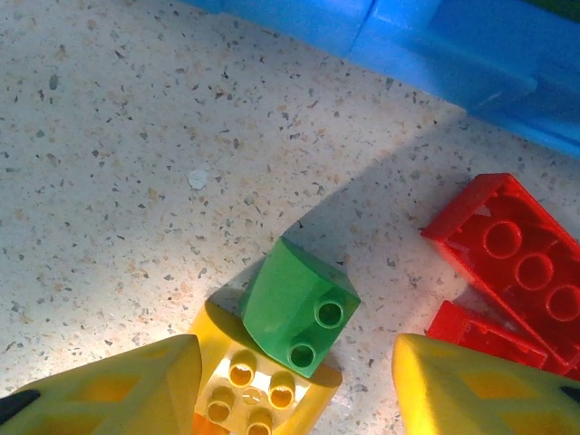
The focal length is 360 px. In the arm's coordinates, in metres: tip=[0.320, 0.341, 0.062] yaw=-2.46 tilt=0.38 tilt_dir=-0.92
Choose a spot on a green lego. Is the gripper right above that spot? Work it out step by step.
Green lego: pixel (299, 303)
Spot straight below the gripper: (295, 325)
Error right in the image ≈ 0.002 m
Error up in the image ≈ 0.007 m
Image right, in the arm's axes = (cos(yaw), sin(yaw)) = (cos(-2.46), sin(-2.46)) = (-0.777, -0.630)
Image up, in the arm's axes = (-sin(yaw), cos(yaw)) = (0.630, -0.777)
Move = error right × image right + error up × image up = 0.002 × (-0.777, -0.630) + 0.007 × (0.630, -0.777) = (0.003, -0.007) m
Target = tip + move = (0.320, 0.341) + (0.003, -0.007) = (0.323, 0.334) m
Length of the move = √(0.003² + (-0.007)²) = 0.008 m
Lined up (within 0.02 m)? 0.008 < 0.02, so yes
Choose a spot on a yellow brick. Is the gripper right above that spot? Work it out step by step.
Yellow brick: pixel (250, 394)
Spot straight below the gripper: (295, 325)
Error right in the image ≈ -0.016 m
Error up in the image ≈ -0.029 m
Image right, in the arm's axes = (cos(yaw), sin(yaw)) = (cos(-2.46), sin(-2.46)) = (-0.777, -0.630)
Image up, in the arm's axes = (-sin(yaw), cos(yaw)) = (0.630, -0.777)
Move = error right × image right + error up × image up = -0.016 × (-0.777, -0.630) + (-0.029) × (0.630, -0.777) = (-0.006, 0.033) m
Target = tip + move = (0.320, 0.341) + (-0.006, 0.033) = (0.314, 0.374) m
Length of the move = √((-0.006)² + 0.033²) = 0.034 m
Lined up (within 0.02 m)? 0.034 ≥ 0.02, so no
